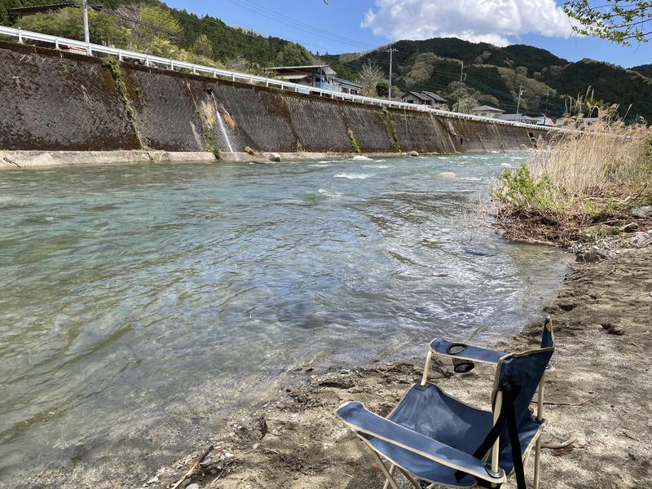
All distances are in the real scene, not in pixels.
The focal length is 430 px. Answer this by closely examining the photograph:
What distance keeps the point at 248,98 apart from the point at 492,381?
23.6 m

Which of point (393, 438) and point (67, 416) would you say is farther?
point (67, 416)

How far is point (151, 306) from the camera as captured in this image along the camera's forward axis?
450 centimetres

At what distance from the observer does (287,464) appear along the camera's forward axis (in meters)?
2.22

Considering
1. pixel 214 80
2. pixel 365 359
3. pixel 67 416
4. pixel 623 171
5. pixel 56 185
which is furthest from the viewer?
pixel 214 80

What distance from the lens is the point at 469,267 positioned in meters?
6.20

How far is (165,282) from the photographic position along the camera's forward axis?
5195 mm

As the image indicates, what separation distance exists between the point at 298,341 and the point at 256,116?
21824mm

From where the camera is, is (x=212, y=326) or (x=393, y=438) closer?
(x=393, y=438)

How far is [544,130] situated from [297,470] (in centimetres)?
7238

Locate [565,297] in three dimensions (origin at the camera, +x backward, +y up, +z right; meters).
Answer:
(-4.77, -0.60, 2.67)

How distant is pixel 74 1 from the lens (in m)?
41.3

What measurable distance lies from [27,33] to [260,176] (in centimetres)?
1043

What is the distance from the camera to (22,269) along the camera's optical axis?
5410mm

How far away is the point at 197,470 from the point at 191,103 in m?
20.9

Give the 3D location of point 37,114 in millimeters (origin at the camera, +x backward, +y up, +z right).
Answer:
(-15180, 4622, -10272)

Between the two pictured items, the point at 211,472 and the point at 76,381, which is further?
the point at 76,381

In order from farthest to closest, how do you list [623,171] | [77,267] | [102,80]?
[102,80] > [623,171] > [77,267]

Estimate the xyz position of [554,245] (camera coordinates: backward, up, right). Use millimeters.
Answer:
(-7266, -21, 3890)

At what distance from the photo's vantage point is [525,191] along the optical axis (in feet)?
26.4

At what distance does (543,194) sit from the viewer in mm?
8070

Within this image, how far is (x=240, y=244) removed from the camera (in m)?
7.11

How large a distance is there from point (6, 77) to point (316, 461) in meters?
18.1
